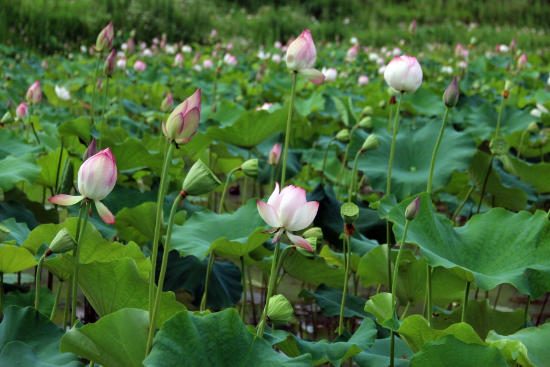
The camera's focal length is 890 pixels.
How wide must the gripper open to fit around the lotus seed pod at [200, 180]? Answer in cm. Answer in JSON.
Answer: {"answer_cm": 6.3}
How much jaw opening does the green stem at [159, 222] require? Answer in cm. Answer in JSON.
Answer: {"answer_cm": 1.1}
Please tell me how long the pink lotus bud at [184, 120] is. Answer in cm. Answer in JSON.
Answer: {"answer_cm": 10.9}
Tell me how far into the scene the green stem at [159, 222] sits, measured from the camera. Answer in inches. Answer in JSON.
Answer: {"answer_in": 63.9}
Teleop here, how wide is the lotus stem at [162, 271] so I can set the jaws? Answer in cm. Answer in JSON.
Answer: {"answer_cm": 0.9}
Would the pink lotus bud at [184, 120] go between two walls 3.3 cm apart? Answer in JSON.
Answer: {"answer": false}
